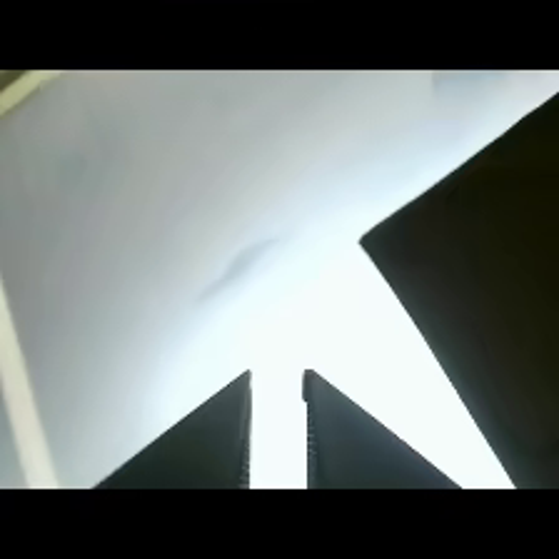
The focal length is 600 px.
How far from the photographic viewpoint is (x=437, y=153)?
1.408 ft

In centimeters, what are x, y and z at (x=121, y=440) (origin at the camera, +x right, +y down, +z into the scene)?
(-11.8, 12.8, 50.7)

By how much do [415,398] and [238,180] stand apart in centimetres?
23.8

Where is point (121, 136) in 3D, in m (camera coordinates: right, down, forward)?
(-0.138, -0.151, 0.591)

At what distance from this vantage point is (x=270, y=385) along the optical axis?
1.474 feet

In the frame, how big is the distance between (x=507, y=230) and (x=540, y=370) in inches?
3.60

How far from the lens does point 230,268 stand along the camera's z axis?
49.7 centimetres

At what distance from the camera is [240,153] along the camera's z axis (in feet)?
1.707

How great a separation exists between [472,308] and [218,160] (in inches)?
10.20

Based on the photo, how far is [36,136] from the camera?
629 mm

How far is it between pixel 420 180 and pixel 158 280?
238mm

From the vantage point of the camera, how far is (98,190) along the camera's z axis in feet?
1.932

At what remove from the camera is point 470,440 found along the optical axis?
368mm

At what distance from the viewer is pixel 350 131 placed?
47.2 centimetres

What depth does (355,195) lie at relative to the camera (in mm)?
456

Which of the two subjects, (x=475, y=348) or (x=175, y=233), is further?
(x=175, y=233)

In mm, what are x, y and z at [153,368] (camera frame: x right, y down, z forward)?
(-91, 67, 509)

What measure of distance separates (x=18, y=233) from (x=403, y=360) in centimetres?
42.2

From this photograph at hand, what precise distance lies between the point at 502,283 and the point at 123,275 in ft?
1.072

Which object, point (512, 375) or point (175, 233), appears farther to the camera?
point (175, 233)

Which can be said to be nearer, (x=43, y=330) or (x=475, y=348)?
(x=475, y=348)
